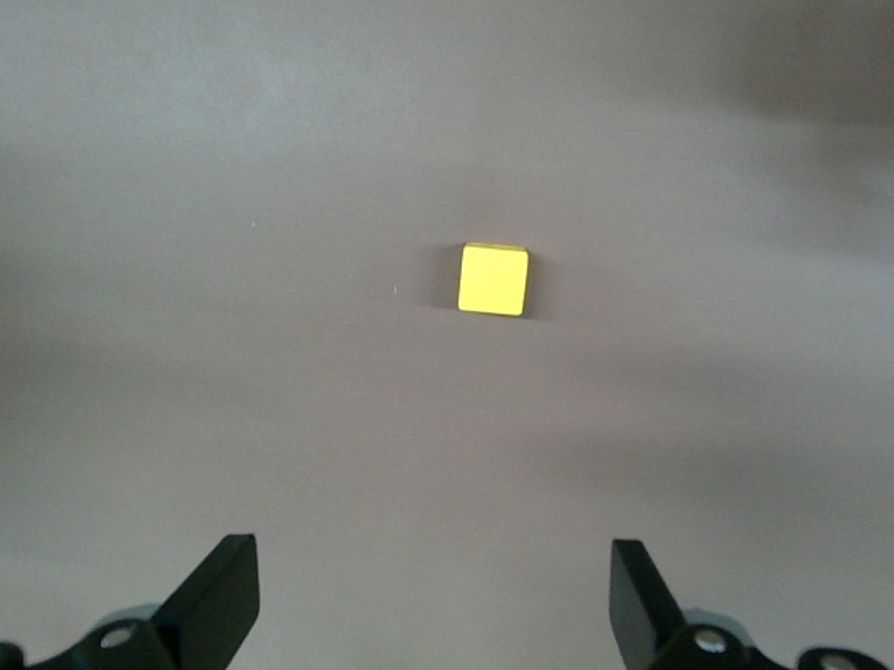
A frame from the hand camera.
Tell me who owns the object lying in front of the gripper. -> Can't tell from the photo.
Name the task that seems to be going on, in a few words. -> Probably reaching to pick up a block.
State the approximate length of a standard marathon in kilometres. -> About 42 kilometres.
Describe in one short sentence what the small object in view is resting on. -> The yellow block is on a plain grey surface.
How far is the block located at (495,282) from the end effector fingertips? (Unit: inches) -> Close to 12.3 in.
